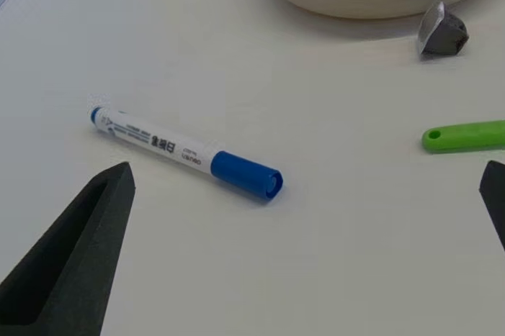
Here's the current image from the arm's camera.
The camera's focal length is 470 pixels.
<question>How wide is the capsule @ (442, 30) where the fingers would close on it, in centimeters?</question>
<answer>3.5 cm</answer>
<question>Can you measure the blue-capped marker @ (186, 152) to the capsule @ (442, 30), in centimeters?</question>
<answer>18.1 cm</answer>
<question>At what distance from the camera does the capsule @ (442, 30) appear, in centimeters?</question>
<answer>29.8 cm</answer>
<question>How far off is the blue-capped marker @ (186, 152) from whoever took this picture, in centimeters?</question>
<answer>26.8 cm</answer>
